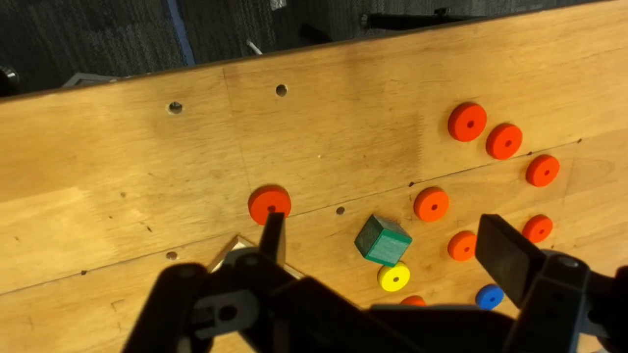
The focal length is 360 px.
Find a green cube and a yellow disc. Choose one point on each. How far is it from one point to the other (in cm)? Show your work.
Green cube: pixel (382, 240), depth ≈ 34.7 cm
Yellow disc: pixel (393, 276), depth ≈ 39.9 cm
Offset across the image ≈ 5.3 cm
Depth offset = 39.9 - 34.7 = 5.2 cm
Straight-line distance = √(offset across the image² + depth offset²) = √(5.3² + 5.2²) = 7.4 cm
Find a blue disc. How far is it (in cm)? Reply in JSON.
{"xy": [489, 297], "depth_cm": 47.3}
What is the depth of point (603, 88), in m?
0.386
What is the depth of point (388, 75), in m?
0.306
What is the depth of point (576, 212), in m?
0.464
